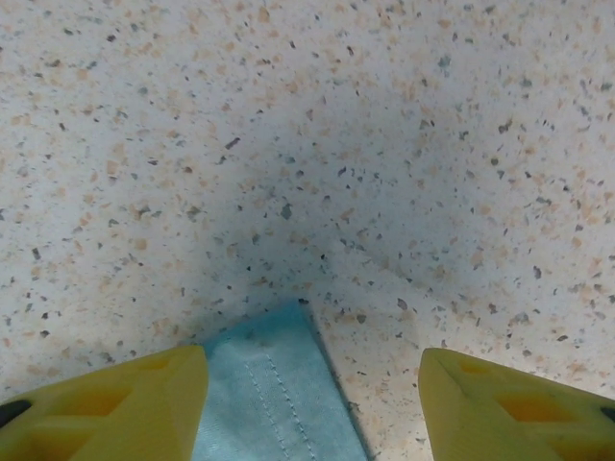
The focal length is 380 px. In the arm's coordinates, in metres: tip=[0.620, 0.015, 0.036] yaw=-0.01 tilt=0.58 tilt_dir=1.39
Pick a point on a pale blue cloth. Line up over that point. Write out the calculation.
Pale blue cloth: at (274, 405)
Spot straight below the gripper: (306, 352)
Error right in the image: about -0.009 m
Error up in the image: about -0.016 m
Image right, in the arm's axes = (cos(yaw), sin(yaw)) = (cos(-0.01), sin(-0.01)) = (1.000, -0.010)
Image up, in the arm's axes = (-sin(yaw), cos(yaw)) = (0.010, 1.000)
Move = error right * image right + error up * image up = -0.009 * (1.000, -0.010) + (-0.016) * (0.010, 1.000) = (-0.009, -0.016) m
New position = tip + move = (0.620, 0.015) + (-0.009, -0.016) = (0.611, -0.001) m
Length of the move = sqrt((-0.009)^2 + (-0.016)^2) = 0.018 m
Lined up before the move (within 0.02 m)? 0.018 < 0.02, so yes
